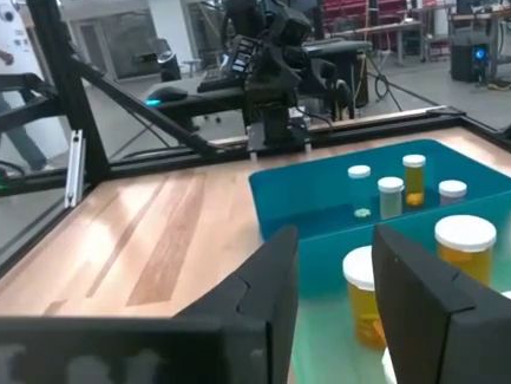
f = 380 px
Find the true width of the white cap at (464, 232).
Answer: 4.4cm
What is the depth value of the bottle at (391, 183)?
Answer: 41.4cm
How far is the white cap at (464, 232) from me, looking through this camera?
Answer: 30.2cm
